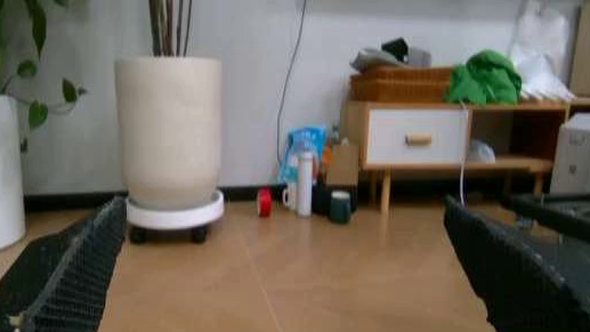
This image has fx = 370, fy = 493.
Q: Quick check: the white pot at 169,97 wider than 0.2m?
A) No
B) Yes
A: B
